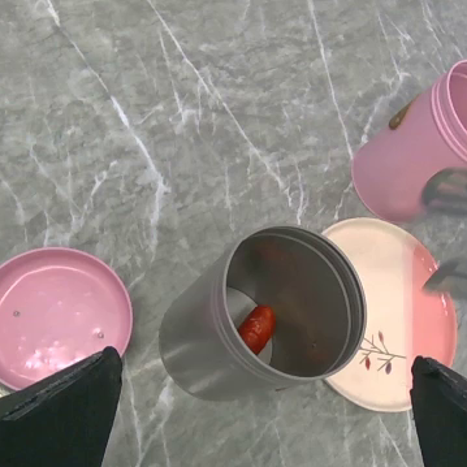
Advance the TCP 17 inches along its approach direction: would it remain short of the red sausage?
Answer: Nope
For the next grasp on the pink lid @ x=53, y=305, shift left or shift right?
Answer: Left
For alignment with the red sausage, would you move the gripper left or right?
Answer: Left
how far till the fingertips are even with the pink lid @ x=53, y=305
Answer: Approx. 6.6 inches
